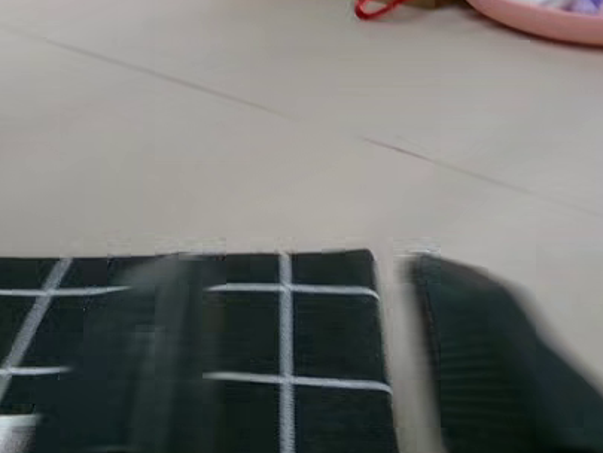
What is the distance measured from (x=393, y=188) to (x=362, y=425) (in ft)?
0.449

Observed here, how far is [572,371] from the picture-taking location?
71mm

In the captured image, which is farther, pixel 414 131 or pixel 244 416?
pixel 414 131

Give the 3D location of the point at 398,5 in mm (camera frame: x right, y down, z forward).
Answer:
(73, -169, 453)

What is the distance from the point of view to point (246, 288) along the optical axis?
18.8cm

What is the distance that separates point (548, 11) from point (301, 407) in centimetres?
36.1

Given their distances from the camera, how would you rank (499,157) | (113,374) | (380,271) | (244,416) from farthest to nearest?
(499,157) → (380,271) → (244,416) → (113,374)

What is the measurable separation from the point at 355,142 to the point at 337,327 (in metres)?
0.144

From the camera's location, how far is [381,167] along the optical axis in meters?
0.282

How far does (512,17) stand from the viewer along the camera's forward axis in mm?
420

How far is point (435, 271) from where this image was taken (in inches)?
3.64

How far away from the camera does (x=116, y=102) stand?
1.063ft

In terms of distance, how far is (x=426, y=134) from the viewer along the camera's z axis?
30.9cm

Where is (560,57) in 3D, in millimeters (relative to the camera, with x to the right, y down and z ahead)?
(168, -111, 398)

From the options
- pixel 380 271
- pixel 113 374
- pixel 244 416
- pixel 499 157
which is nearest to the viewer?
pixel 113 374

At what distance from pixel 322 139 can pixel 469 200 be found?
0.079 metres

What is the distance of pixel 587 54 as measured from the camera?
1.324 feet

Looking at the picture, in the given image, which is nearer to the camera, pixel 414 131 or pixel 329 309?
pixel 329 309

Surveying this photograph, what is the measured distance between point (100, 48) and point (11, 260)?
0.234 m

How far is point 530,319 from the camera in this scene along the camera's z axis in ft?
0.256

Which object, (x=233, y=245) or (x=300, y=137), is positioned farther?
(x=300, y=137)

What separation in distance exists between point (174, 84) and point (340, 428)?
252 mm

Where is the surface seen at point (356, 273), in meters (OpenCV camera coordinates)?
(0.018, 0.015, 0.198)
